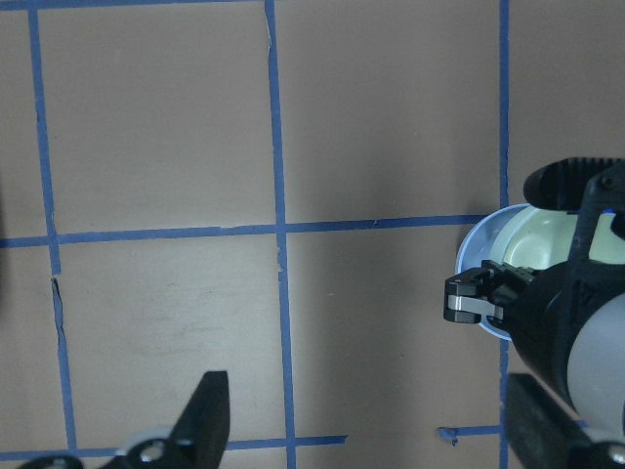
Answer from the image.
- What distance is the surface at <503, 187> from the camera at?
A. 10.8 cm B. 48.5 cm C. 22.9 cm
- B.
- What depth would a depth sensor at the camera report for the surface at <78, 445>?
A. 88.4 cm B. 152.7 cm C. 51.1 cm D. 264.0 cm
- C.
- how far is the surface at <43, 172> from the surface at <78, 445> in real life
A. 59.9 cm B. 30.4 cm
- B.
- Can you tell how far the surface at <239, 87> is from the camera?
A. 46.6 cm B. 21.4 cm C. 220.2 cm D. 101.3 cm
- A.
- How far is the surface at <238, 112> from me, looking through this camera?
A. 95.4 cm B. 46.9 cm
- B.
